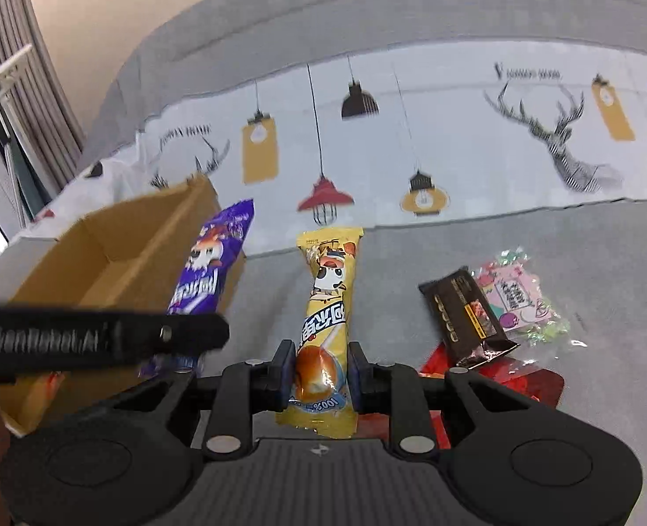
**Question:** Which is at less depth: the open cardboard box at column 104, row 262 or the surface at column 599, row 318?
**Answer:** surface at column 599, row 318

**Question:** How far does the camera sit from the pink candy bag at column 517, row 297 in m?
**Answer:** 0.253

**Question:** How far from the camera would you say the dark brown bar at column 465, row 318 is in m?
**Answer:** 0.248

**Question:** For this photo, is the printed white cloth at column 412, row 152 or the red packet at column 522, row 380 closer to the camera?
**Answer:** red packet

**Question:** I'd like the distance from the camera to the yellow snack packet at column 326, row 312. Report lengths in m.
**Answer:** 0.141

**Question:** Is the surface at column 401, row 358 at a shallower depth than the surface at column 463, row 108? Answer yes or no.
**Answer:** yes

**Question:** Which one is farther, camera-wise: the surface at column 362, row 82 or the surface at column 194, row 183?
**Answer:** surface at column 362, row 82

